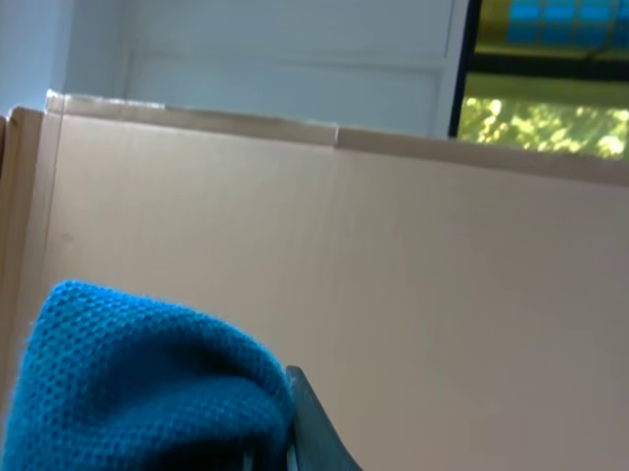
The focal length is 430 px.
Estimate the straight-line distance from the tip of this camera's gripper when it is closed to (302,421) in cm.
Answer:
2.9

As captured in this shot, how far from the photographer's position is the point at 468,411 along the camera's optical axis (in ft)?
1.997

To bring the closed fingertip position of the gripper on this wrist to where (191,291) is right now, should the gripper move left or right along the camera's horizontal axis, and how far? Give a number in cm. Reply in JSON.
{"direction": "left", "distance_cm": 18.4}

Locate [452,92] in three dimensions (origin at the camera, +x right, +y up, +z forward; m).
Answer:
(0.678, 0.711, 2.168)

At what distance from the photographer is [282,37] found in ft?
7.414

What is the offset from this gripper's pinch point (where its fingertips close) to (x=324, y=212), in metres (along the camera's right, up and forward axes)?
(0.022, 0.067, 0.522)

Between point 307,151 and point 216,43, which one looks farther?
point 216,43

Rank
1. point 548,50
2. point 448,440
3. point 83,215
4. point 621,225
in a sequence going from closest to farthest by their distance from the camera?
1. point 621,225
2. point 448,440
3. point 83,215
4. point 548,50

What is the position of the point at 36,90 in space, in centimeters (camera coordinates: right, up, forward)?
(-140.9, 73.5, 201.5)

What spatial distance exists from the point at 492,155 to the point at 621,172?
0.491 ft

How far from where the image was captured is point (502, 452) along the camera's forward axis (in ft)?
1.990

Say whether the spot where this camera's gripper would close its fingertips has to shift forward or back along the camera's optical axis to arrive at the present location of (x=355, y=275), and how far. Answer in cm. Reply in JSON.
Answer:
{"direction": "forward", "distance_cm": 52.2}

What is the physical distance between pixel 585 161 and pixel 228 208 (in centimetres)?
47.7

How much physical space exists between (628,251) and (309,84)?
1927mm

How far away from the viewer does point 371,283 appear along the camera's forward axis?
2.014 ft

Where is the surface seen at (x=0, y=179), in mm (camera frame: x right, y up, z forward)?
(-514, 91, 646)

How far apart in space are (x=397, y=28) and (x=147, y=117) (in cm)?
188.5

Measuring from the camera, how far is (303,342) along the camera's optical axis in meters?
0.635

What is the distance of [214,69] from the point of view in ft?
7.589

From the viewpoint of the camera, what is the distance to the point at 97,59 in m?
2.190

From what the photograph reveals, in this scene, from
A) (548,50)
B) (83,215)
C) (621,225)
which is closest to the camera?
(621,225)

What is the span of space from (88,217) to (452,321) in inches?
23.21

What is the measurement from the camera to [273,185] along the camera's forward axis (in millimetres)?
626

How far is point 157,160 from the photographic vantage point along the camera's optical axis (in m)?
0.652

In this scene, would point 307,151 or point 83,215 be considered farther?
point 83,215

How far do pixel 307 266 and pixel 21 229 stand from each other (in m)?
0.491

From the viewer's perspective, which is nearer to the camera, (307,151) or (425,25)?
(307,151)
